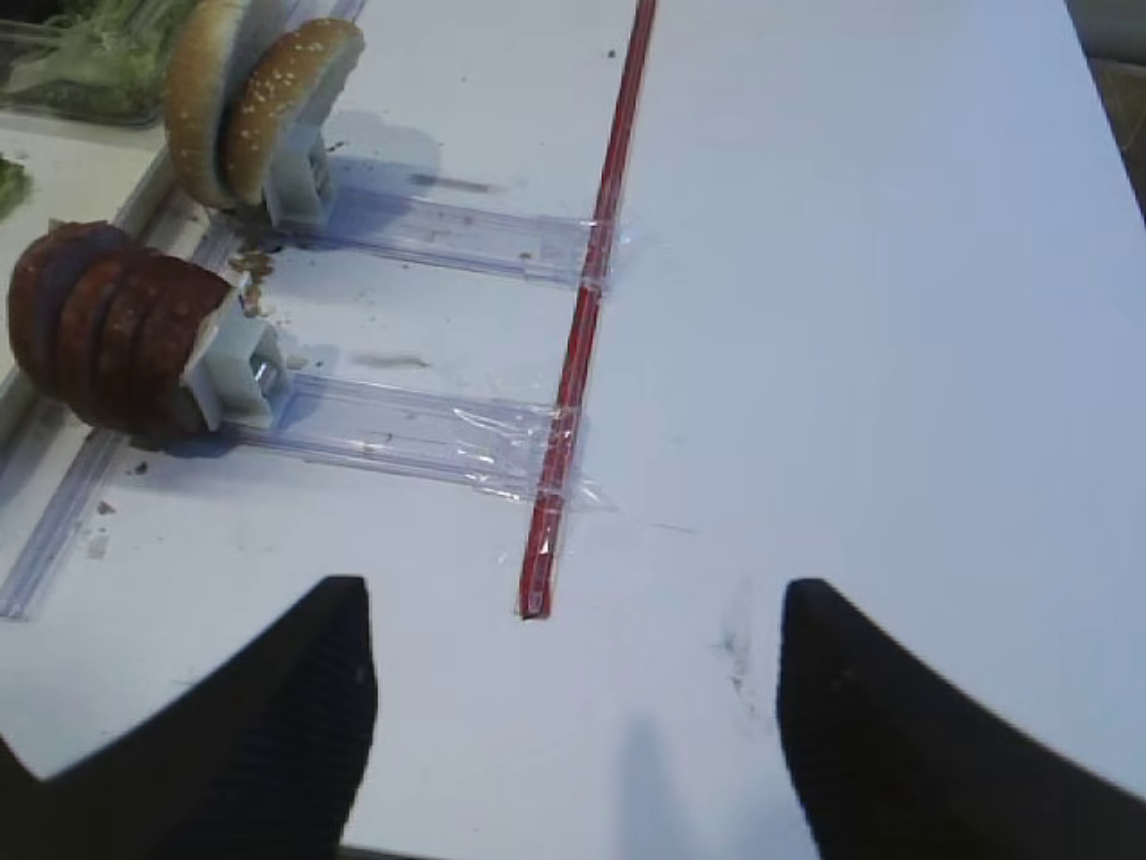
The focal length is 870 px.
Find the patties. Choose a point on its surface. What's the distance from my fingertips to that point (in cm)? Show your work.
Where the fingertips would meet: pixel (576, 645), depth ≈ 11.9 cm
Patties: pixel (117, 330), depth ≈ 28.4 cm
Ahead = object depth − fingertip depth = 28.4 − 11.9 = 16.5 cm
Right of the fingertips ≈ -14.8 cm
Down from the fingertips ≈ -5.6 cm
Straight-line distance = √(ahead² + right² + down²) = √(16.5² + (-14.8)² + (-5.6)²) = 22.9 cm
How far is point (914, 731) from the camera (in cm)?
8.0
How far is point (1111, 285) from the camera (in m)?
0.410
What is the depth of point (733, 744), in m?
0.278
